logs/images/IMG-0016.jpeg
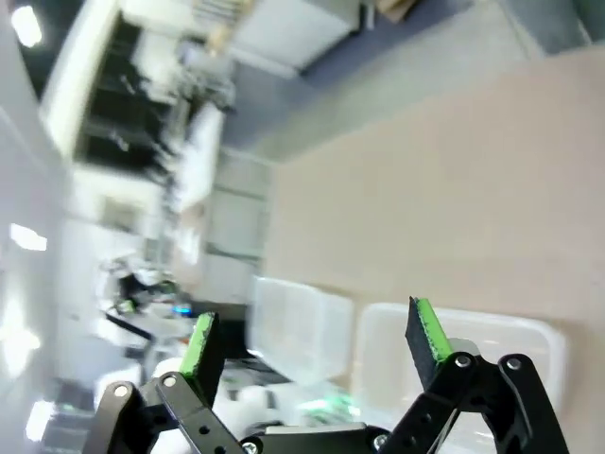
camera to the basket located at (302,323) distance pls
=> 0.88 m
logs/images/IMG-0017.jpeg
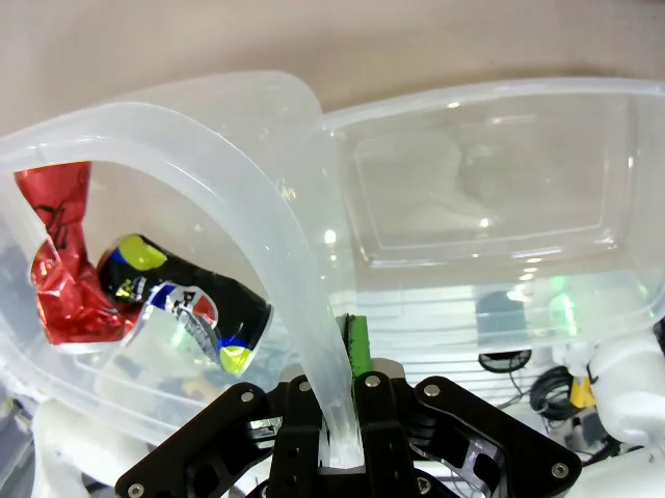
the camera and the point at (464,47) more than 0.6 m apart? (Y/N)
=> N
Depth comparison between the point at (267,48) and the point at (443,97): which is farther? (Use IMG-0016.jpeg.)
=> The point at (267,48)
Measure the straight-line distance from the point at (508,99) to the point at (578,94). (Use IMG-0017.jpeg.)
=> 0.06 m
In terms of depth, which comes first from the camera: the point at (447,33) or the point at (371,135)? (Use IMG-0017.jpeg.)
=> The point at (447,33)
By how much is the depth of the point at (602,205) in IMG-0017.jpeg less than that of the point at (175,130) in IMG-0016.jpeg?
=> 3.76 m
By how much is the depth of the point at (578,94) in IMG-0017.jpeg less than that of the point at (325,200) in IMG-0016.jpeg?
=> 0.61 m
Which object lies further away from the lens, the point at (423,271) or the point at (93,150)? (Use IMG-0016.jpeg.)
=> The point at (93,150)
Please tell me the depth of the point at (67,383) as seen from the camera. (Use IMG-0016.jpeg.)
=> 3.67 m
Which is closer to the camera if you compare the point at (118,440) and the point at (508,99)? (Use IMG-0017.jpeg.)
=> The point at (508,99)
